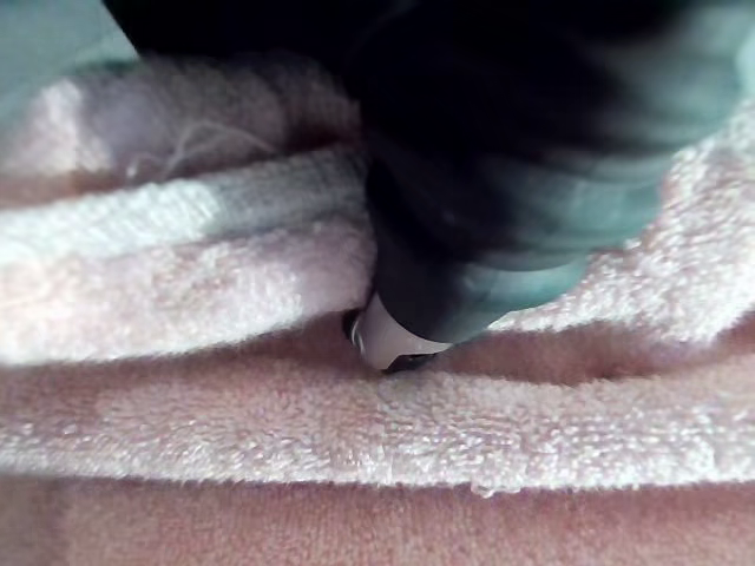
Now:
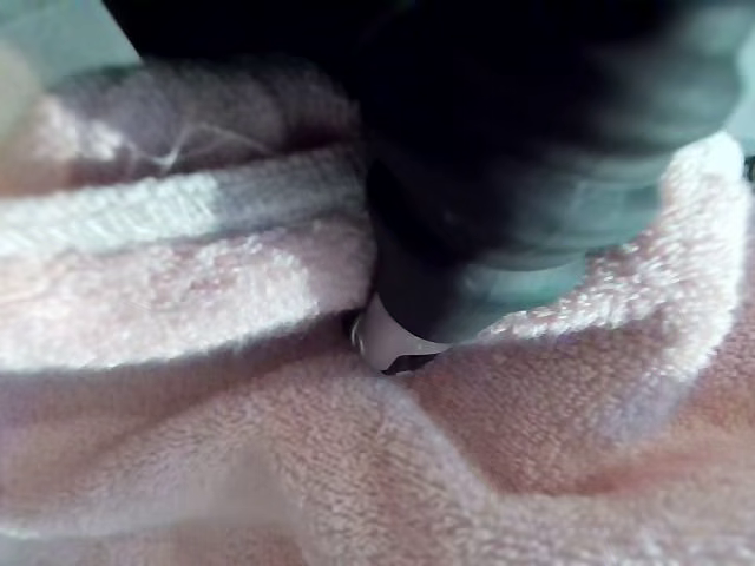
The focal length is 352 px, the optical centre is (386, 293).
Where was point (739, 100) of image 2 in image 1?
on the gripper
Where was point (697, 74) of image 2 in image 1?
on the gripper
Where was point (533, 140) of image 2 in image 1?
on the gripper
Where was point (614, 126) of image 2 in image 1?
on the gripper
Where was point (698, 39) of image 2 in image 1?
on the gripper
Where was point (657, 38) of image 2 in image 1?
on the gripper
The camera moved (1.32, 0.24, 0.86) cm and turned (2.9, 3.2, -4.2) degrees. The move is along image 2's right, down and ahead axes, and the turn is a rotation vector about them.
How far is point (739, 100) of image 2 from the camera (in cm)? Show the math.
In image 1: it moves with the camera, so can't triangulate
Estimated depth ≈ 4.4 cm
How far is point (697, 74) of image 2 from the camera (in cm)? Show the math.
In image 1: it moves with the camera, so can't triangulate
Estimated depth ≈ 3.8 cm
